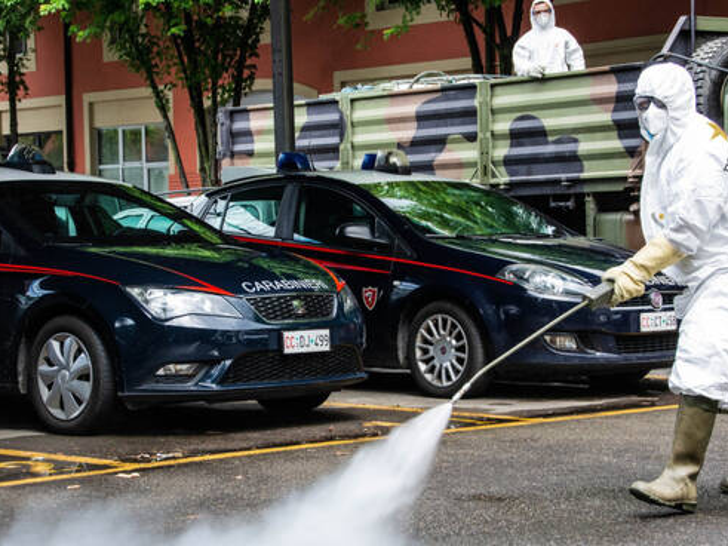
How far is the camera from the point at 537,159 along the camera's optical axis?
1345cm

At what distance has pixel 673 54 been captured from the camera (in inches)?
479

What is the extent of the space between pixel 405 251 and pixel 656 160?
4.09 meters

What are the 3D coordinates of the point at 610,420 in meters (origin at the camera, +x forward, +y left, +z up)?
(8.19, -1.40, -0.84)

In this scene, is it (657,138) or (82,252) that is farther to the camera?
(82,252)

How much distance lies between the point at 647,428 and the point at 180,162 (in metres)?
17.1

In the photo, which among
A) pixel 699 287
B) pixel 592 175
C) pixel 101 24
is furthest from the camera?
pixel 101 24

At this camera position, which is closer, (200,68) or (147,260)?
(147,260)

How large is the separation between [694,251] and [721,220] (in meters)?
0.19

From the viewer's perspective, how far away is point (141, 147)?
28288mm

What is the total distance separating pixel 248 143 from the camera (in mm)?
16071

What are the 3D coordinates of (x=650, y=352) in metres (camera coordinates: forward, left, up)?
(9.33, -1.85, -0.51)

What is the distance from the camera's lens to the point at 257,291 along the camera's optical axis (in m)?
7.86

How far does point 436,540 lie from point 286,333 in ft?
9.63

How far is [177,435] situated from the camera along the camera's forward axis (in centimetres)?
791

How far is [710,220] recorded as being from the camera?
558cm

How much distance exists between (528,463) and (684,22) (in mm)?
7636

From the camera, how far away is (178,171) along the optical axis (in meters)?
26.5

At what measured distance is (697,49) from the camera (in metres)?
13.3

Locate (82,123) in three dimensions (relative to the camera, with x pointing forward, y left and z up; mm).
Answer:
(28843, 5646, 2986)

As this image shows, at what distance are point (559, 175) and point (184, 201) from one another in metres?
3.45

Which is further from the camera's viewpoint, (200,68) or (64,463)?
(200,68)

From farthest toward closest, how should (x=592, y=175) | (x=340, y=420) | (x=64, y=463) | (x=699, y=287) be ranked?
(x=592, y=175) > (x=340, y=420) > (x=64, y=463) > (x=699, y=287)
